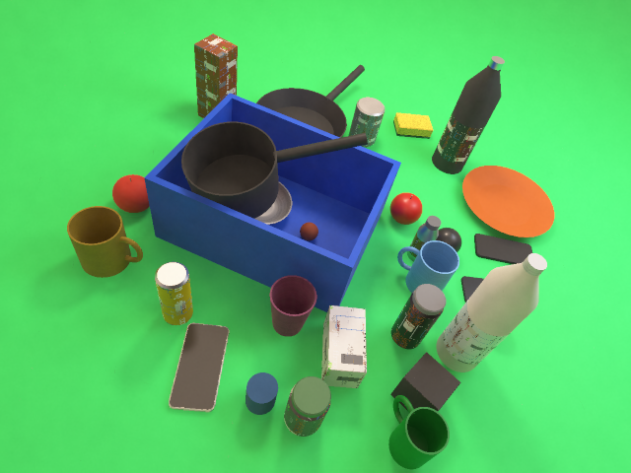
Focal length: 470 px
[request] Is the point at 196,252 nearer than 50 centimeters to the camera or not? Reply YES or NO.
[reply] NO
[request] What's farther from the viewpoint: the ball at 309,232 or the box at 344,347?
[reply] The ball
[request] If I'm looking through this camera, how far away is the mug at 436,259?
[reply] 99.9 centimeters
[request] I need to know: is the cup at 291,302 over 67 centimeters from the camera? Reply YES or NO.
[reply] YES
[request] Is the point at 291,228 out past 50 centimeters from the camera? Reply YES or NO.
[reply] YES
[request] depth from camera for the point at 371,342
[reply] 90.8 centimeters
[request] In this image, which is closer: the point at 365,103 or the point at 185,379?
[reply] The point at 185,379
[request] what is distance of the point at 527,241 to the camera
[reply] 113.2 centimeters
